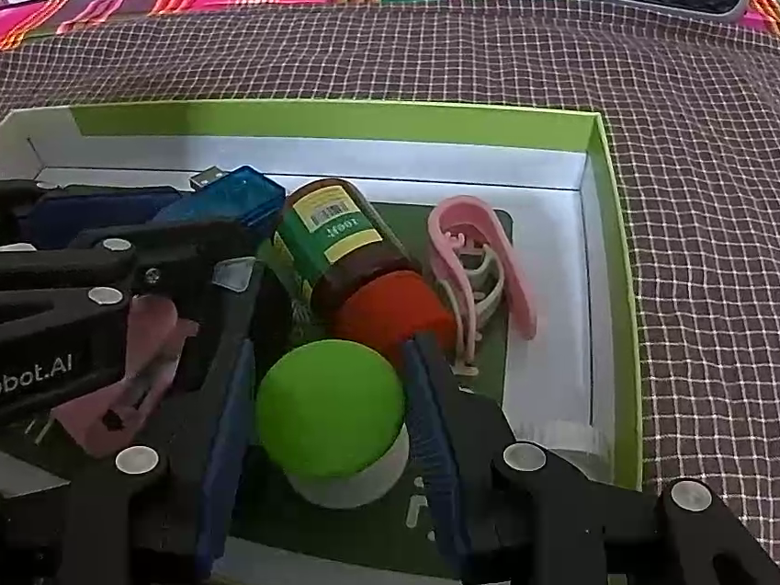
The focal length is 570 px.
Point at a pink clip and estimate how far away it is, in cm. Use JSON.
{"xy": [462, 220], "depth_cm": 16.7}
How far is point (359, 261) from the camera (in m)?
0.141
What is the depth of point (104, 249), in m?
0.124
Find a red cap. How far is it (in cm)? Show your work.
Position in the image: (390, 307)
Opposite edges: (332, 334), (445, 306)
Span in pixels = √((445 - 332)² + (334 - 306)²) = 116 px
Actual span ≈ 2.9 cm
Depth = focal length · actual span / span in pixels = 570 · 2.9 / 116 = 14.2 cm
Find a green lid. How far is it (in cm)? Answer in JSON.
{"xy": [329, 403], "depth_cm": 11.2}
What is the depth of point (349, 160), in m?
0.201
